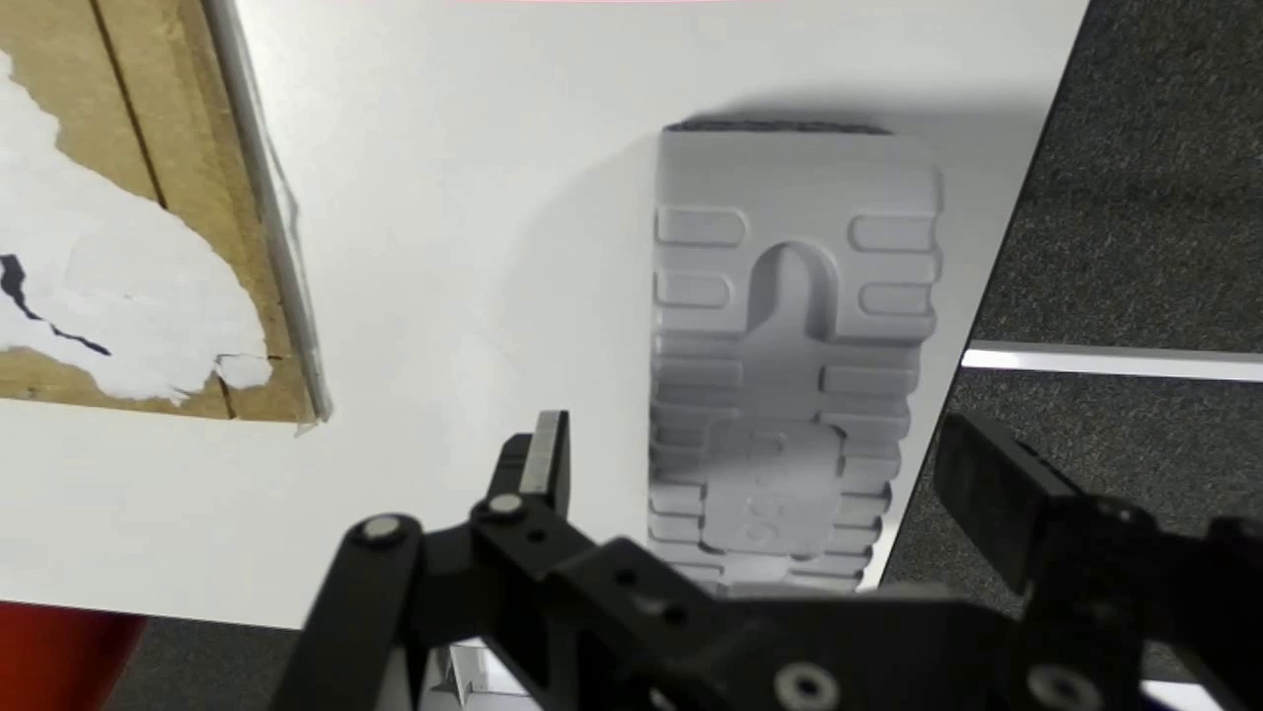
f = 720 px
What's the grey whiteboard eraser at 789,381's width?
My estimate is 0.05 m.
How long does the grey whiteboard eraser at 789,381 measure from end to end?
It comes to about 0.11 m.
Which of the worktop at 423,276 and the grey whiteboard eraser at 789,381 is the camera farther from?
The worktop is farther.
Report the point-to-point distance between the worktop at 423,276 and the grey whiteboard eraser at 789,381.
Approximately 0.11 m.
